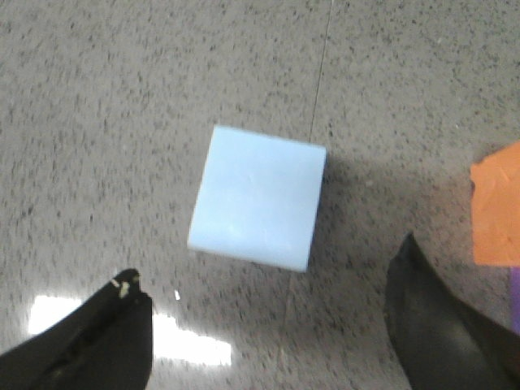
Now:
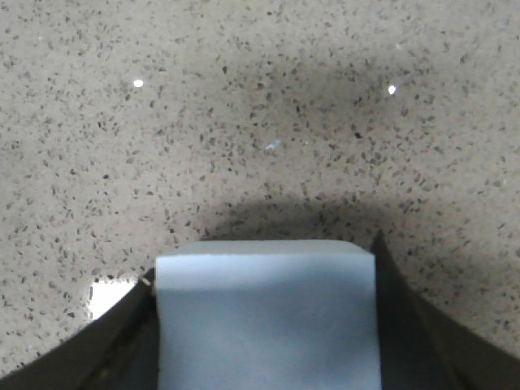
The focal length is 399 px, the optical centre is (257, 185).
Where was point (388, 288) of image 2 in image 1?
on the gripper
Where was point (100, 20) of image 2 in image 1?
out of view
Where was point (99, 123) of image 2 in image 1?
out of view
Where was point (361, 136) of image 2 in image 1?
[140, 81]
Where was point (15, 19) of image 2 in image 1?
out of view
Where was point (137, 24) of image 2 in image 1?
out of view
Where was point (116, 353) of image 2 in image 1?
on the gripper
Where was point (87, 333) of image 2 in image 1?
on the gripper
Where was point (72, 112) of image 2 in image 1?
out of view
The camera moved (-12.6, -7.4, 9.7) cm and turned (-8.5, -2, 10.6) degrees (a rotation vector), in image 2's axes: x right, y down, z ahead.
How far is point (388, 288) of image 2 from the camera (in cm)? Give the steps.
In image 1: it moves with the camera, so can't triangulate
Depth by eye ≈ 9.6 cm
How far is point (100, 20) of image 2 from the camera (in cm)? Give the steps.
In image 1: out of view, so can't triangulate
Depth by eye ≈ 16.8 cm
